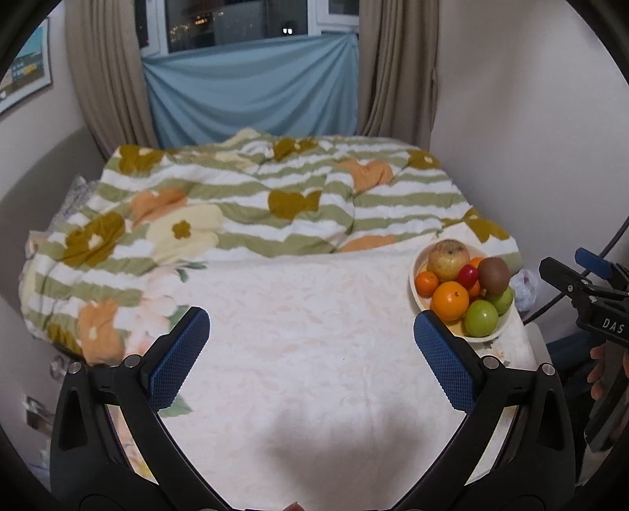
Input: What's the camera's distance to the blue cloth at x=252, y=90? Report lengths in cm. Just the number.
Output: 120.8
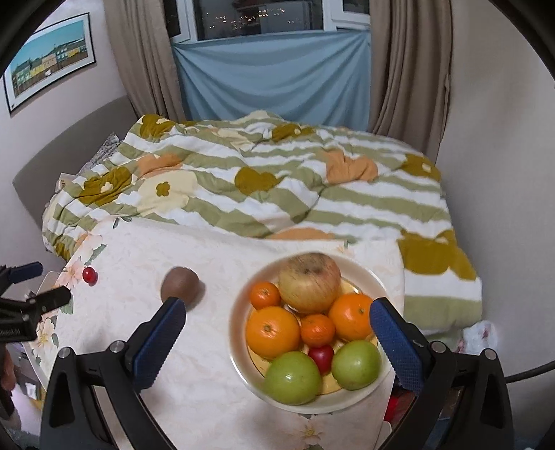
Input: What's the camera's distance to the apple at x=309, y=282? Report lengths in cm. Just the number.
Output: 21.4
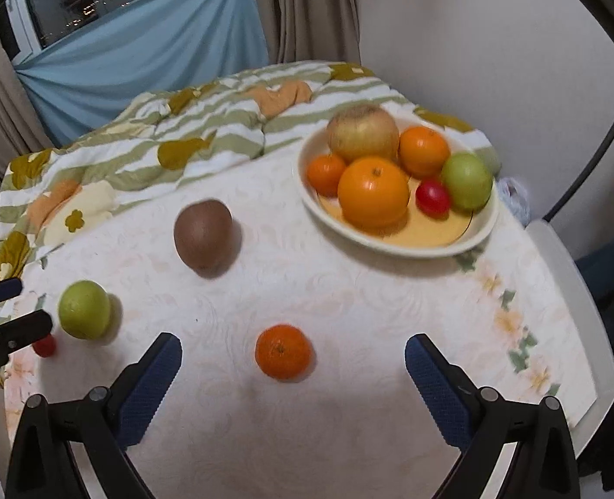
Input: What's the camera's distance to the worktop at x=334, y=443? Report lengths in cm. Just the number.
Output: 13.7
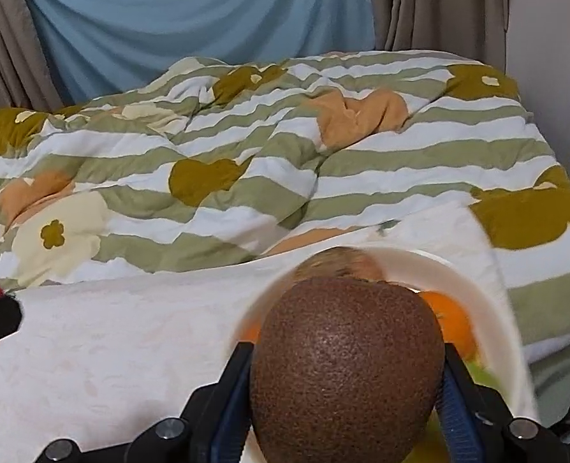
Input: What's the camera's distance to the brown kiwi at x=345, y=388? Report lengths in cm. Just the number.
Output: 8.0
